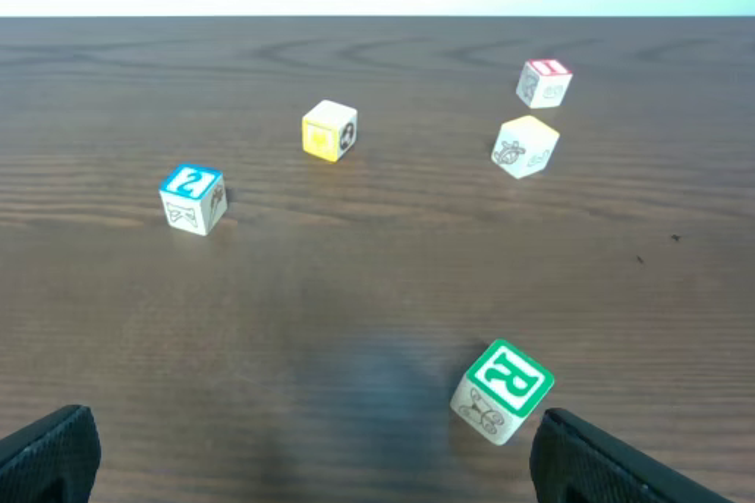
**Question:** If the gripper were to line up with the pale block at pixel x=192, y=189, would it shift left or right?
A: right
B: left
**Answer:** B

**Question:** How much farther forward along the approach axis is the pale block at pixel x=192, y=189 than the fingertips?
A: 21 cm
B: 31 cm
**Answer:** A

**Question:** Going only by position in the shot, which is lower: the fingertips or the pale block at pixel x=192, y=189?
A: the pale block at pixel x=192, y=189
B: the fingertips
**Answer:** B

